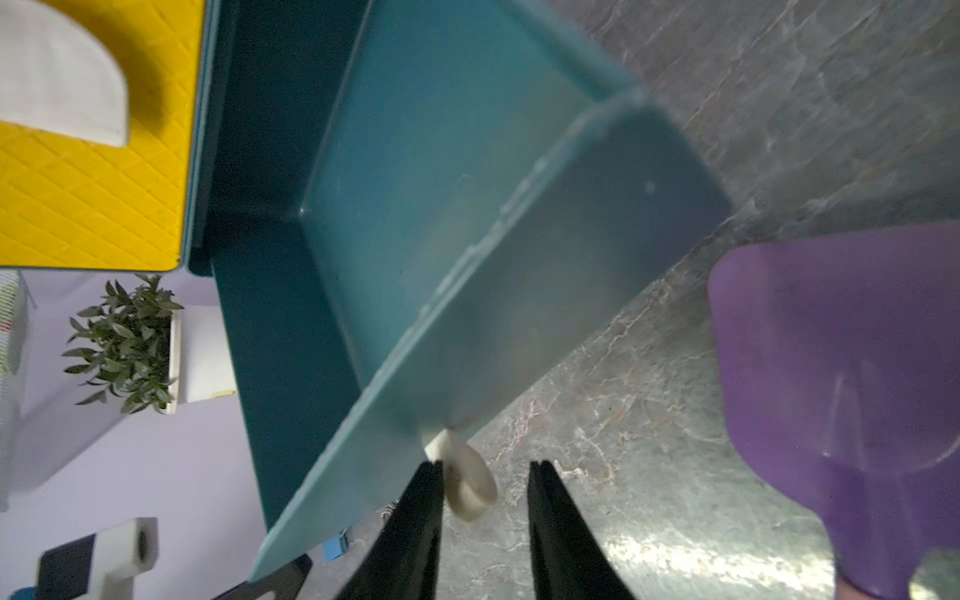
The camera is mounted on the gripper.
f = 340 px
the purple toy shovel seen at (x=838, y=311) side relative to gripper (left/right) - Right.
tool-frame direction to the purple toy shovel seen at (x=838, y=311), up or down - Up.
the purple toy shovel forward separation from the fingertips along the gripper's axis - 28 mm.
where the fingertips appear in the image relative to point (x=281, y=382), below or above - Below.
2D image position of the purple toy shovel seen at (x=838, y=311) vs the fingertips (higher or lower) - Higher.
